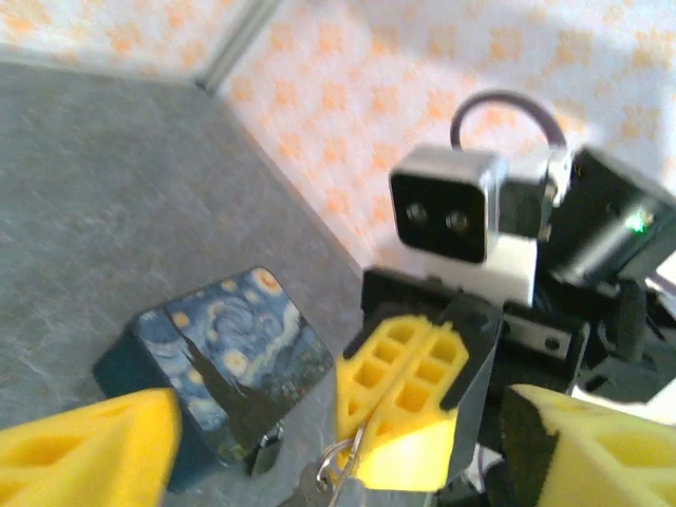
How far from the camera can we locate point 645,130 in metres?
0.576

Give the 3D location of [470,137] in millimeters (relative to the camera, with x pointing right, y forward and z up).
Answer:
(222, 668, 188)

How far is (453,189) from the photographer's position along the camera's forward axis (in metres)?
0.157

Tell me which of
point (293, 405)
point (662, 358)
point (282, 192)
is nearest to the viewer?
point (662, 358)

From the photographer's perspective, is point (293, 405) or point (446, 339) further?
point (293, 405)

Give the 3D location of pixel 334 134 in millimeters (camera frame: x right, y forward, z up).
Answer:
(3, 755, 218)

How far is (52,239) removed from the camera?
37.0cm

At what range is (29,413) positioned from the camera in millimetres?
281

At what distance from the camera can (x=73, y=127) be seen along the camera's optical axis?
471 millimetres

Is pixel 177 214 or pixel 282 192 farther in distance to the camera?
pixel 282 192

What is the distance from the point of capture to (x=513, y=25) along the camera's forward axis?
0.604 meters

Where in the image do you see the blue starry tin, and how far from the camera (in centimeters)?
(227, 354), 33.3 centimeters

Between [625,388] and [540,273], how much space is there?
0.094m

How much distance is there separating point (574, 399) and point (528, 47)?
66.4 centimetres

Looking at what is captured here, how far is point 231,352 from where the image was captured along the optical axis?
1.107 ft

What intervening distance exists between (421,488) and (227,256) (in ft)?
1.388

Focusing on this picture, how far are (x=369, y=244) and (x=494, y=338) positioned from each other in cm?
62.7

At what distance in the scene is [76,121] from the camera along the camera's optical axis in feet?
1.573
